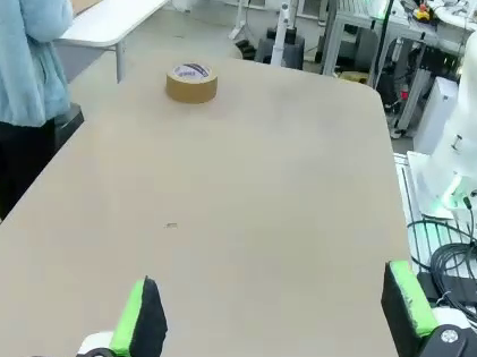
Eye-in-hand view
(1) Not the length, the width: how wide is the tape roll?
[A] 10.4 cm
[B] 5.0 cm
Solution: [A]
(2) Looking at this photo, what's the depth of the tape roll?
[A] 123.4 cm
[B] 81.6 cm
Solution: [B]
